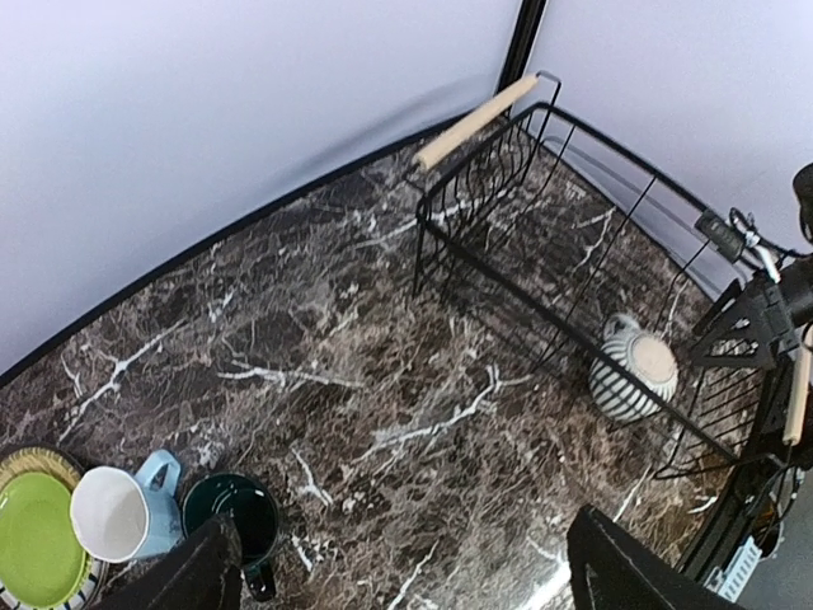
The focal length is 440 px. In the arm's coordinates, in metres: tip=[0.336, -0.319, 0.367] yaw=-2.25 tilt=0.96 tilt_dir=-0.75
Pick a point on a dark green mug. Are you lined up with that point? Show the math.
Dark green mug: at (235, 496)
Spot straight below the gripper: (366, 542)
Error right in the image ~ -0.134 m
Error up in the image ~ 0.038 m
Image right, in the arm's axes = (cos(yaw), sin(yaw)) = (cos(-2.25), sin(-2.25)) = (-0.628, -0.778)
Image up, in the arm's axes = (-sin(yaw), cos(yaw)) = (0.778, -0.628)
Move = error right * image right + error up * image up = -0.134 * (-0.628, -0.778) + 0.038 * (0.778, -0.628) = (0.114, 0.080) m
Target = tip + move = (0.336, -0.319) + (0.114, 0.080) = (0.450, -0.239) m
Distance to move = sqrt(0.114**2 + 0.080**2) = 0.139 m
Lined up (within 0.02 m)? 0.139 >= 0.02, so no
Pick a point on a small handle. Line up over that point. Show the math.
Small handle: at (159, 460)
Spot straight below the gripper: (366, 542)
Error right in the image ~ -0.183 m
Error up in the image ~ 0.052 m
Image right, in the arm's axes = (cos(yaw), sin(yaw)) = (cos(-2.25), sin(-2.25)) = (-0.628, -0.778)
Image up, in the arm's axes = (-sin(yaw), cos(yaw)) = (0.778, -0.628)
Move = error right * image right + error up * image up = -0.183 * (-0.628, -0.778) + 0.052 * (0.778, -0.628) = (0.155, 0.110) m
Target = tip + move = (0.336, -0.319) + (0.155, 0.110) = (0.491, -0.209) m
Distance to move = sqrt(0.155**2 + 0.110**2) = 0.190 m
Lined up already (within 0.02 m)? 0.190 >= 0.02, so no
